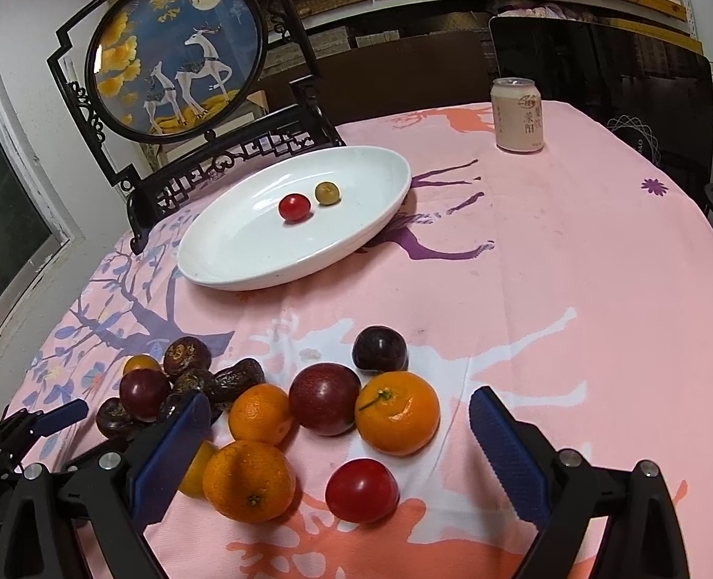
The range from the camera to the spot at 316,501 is 0.138 m.
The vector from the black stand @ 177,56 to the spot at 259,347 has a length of 0.470 m.
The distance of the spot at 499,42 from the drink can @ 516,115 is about 0.829 m.
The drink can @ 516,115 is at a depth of 0.309 m.
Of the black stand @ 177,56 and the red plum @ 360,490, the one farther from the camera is the black stand.
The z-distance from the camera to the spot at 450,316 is 0.201 m.
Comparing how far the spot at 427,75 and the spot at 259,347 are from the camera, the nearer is the spot at 259,347.
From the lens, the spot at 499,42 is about 0.771 m away.
